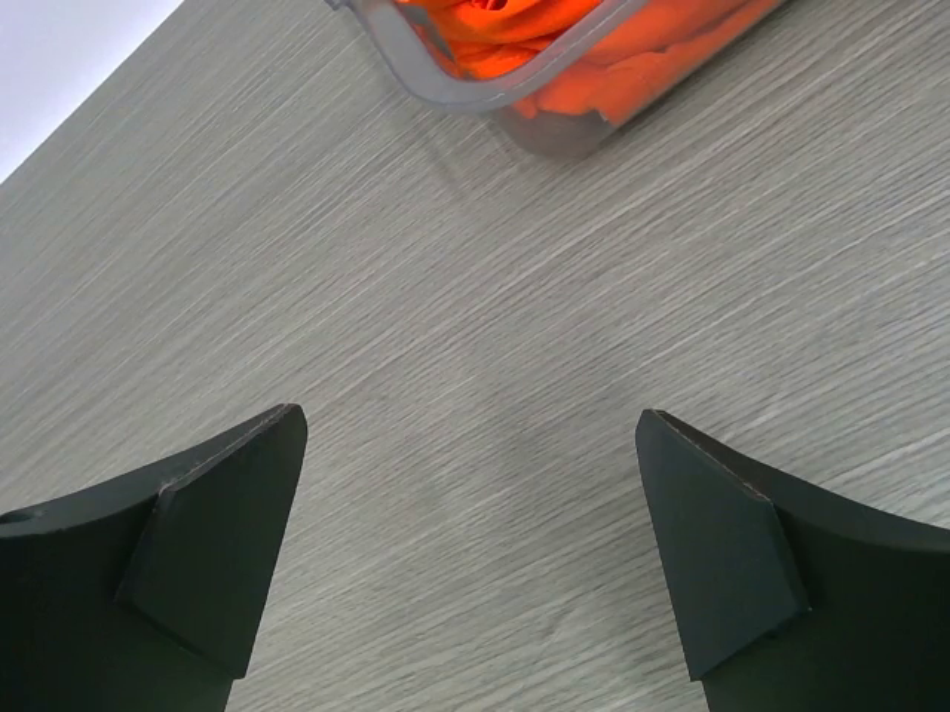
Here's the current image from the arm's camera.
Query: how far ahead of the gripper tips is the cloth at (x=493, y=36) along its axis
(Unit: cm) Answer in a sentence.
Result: For the fingertips to be even with the cloth at (x=493, y=36), the arm must advance 17.4 cm.
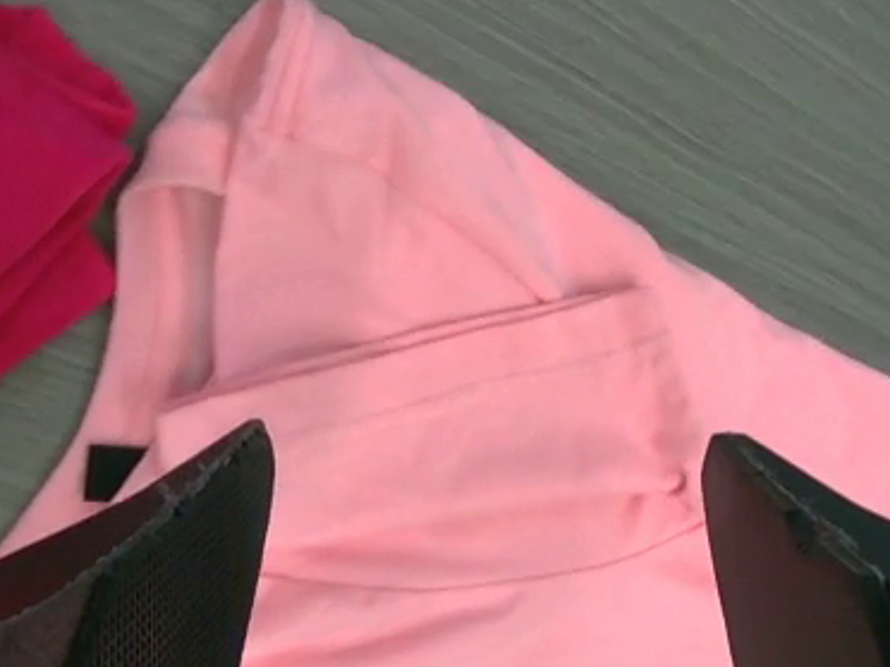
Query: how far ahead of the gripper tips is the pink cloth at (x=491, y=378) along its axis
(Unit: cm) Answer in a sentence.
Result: For the fingertips to be even with the pink cloth at (x=491, y=378), the arm must advance 10.8 cm.
